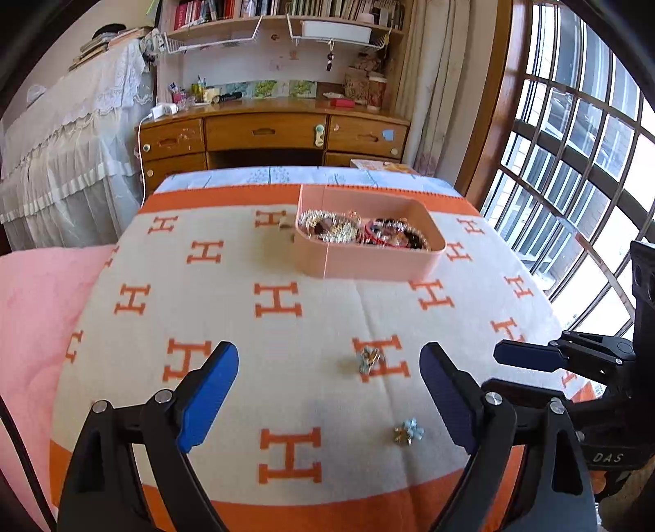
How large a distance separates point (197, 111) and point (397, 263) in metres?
1.067

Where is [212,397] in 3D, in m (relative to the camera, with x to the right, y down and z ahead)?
(-0.044, 0.046, 0.082)

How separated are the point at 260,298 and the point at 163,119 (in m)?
1.007

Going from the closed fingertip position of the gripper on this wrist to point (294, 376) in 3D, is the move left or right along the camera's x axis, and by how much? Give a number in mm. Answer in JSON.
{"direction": "left", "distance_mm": 26}

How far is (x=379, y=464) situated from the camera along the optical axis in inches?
5.79

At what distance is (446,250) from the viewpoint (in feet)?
1.106

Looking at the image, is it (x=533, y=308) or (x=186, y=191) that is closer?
(x=533, y=308)

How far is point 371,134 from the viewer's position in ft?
2.916

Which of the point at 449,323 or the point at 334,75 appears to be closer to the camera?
the point at 449,323

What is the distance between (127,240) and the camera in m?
0.290

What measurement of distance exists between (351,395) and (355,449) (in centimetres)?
4.6

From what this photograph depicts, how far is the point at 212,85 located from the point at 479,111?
1.340 metres

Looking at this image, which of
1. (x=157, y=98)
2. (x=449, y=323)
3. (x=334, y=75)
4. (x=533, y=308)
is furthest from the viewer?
(x=334, y=75)

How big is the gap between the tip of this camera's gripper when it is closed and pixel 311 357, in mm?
86

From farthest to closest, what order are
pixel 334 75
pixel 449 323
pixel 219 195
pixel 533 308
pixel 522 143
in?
1. pixel 334 75
2. pixel 522 143
3. pixel 219 195
4. pixel 533 308
5. pixel 449 323

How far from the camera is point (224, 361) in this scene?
99 mm

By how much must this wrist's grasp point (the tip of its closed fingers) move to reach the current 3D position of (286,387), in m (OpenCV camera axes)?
(-0.032, 0.053, 0.057)

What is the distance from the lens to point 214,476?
0.127 meters

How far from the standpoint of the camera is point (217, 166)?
3.140ft

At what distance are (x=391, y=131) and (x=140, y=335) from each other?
1050 mm

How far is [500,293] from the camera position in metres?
0.287

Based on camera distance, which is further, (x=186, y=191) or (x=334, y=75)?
(x=334, y=75)

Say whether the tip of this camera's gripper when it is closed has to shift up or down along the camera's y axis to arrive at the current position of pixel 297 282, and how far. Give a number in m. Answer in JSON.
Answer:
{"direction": "up", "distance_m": 0.029}

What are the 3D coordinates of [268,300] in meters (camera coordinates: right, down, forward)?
(-0.058, 0.022, 0.247)

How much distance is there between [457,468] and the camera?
5.49 inches

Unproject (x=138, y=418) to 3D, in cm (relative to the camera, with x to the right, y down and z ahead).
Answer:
(-6.3, 4.8, 5.7)

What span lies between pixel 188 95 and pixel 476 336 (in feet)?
5.094
